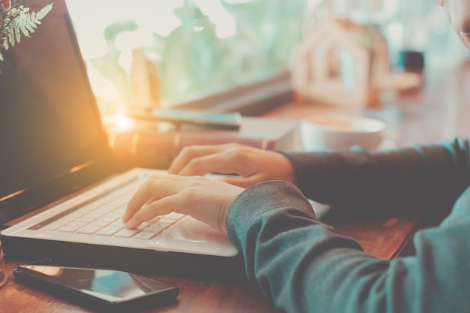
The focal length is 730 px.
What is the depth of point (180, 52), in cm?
132.6
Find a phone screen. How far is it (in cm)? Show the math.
Pixel: (99, 284)
Edges: (13, 272), (176, 294)
Size in the image = √((176 − 13)² + (294 − 272)²) = 164 px
Physical size ≈ 14.3 cm
Depth = focal length × physical size ÷ size in the image = 730 × 14.3 ÷ 164 = 63.7 cm
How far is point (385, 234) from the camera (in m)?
0.765
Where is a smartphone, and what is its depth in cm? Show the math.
Pixel: (191, 117)
Edges: (128, 112), (241, 120)
Size in the image = √((241 − 128)² + (120 − 112)²) = 113 px
Physical size ≈ 14.7 cm
Depth = focal length × physical size ÷ size in the image = 730 × 14.7 ÷ 113 = 95.0 cm
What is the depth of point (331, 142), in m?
0.934
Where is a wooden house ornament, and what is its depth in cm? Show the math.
Pixel: (341, 64)
Edges: (292, 70), (388, 58)
Size in the image = √((388 − 292)² + (70 − 58)²) = 97 px
Physical size ≈ 20.3 cm
Depth = focal length × physical size ÷ size in the image = 730 × 20.3 ÷ 97 = 152.8 cm
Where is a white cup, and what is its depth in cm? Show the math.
Pixel: (341, 132)
Edges: (300, 132), (384, 132)
Size in the image = 384 − 300 = 84 px
Physical size ≈ 10.9 cm
Depth = focal length × physical size ÷ size in the image = 730 × 10.9 ÷ 84 = 94.7 cm
